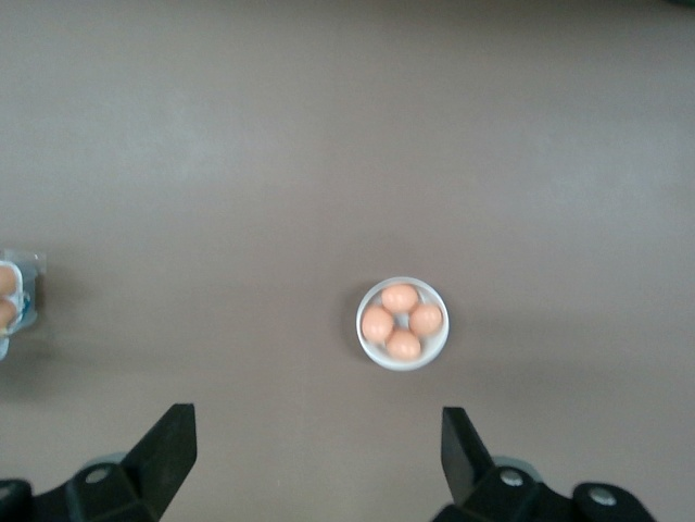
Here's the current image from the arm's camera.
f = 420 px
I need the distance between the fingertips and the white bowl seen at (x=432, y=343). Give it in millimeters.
412 mm.
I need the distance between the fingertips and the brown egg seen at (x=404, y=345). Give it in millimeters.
378 mm.
